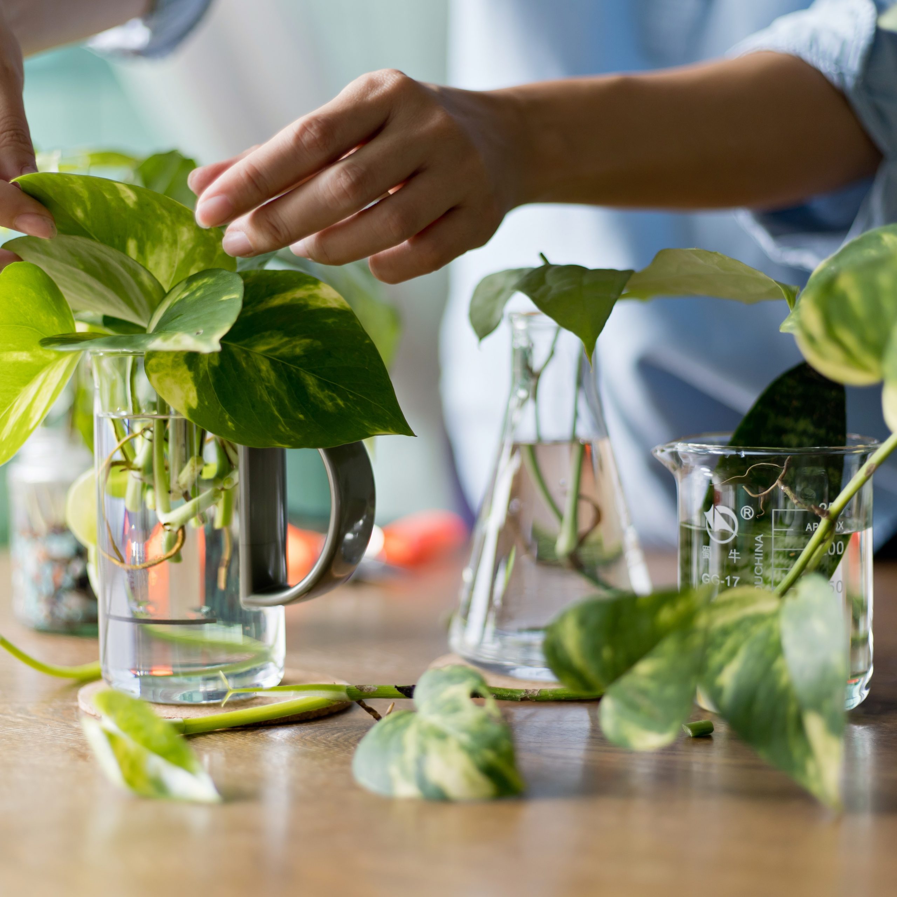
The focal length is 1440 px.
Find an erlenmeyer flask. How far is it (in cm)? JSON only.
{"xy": [545, 509], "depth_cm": 57.0}
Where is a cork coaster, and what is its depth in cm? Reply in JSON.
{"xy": [231, 704], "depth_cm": 50.7}
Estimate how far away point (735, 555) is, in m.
0.489
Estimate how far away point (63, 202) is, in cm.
46.2
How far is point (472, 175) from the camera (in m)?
0.529
